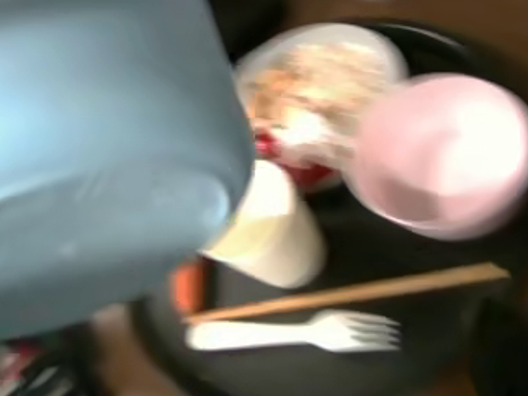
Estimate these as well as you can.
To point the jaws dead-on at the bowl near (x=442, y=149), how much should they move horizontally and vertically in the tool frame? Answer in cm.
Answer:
right: 16.5, down: 11.6
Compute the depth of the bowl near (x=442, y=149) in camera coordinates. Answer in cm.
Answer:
40.5
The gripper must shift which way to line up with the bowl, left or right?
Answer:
right
